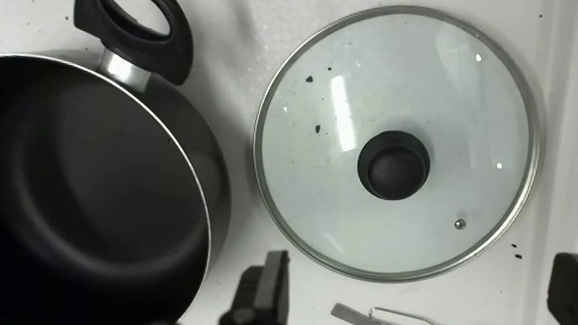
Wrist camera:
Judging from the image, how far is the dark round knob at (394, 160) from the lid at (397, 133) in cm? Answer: 3.5
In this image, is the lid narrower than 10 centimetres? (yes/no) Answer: No.
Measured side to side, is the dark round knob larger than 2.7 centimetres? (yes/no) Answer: Yes.
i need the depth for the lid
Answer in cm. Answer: 40.2
